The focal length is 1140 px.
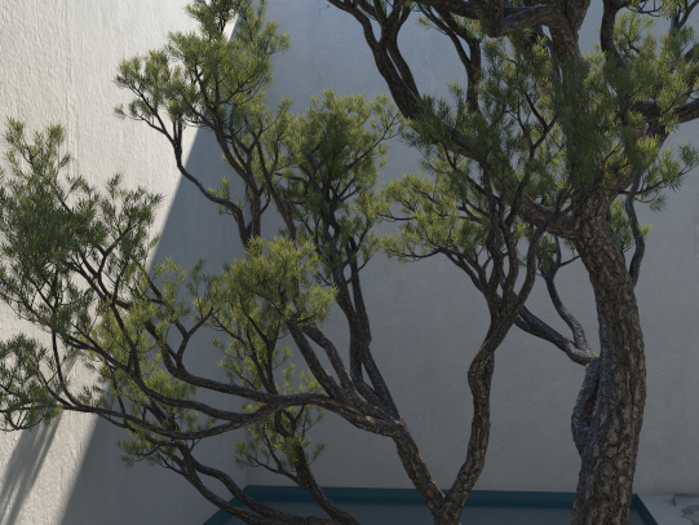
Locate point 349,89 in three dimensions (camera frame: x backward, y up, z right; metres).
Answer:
(-6.37, 0.95, 0.00)

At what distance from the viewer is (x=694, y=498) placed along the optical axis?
5.83 metres

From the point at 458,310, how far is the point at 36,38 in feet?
11.1

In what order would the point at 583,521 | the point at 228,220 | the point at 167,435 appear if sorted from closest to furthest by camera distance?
the point at 167,435 → the point at 583,521 → the point at 228,220

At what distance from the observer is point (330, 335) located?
6.36m

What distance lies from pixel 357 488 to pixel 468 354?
3.18 ft

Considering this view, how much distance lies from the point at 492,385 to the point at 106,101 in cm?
302

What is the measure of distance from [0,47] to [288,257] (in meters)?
1.10

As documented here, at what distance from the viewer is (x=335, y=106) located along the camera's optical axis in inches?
156

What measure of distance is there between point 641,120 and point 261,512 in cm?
176

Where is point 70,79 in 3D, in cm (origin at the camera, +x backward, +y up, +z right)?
(-371, 59, -90)

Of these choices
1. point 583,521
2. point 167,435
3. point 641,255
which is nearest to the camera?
point 167,435

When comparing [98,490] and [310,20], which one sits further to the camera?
[310,20]

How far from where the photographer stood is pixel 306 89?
6.40 m

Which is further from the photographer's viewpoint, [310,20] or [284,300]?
[310,20]

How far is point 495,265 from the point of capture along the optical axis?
297 cm

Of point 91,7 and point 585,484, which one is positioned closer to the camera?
point 585,484

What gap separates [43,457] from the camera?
3.44 metres

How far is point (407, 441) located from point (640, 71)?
1.39 m

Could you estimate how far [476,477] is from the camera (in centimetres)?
328

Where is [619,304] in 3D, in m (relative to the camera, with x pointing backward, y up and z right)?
(-3.36, -0.12, 0.79)

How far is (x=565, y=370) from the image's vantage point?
6.21 meters

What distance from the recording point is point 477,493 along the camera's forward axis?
20.5 ft
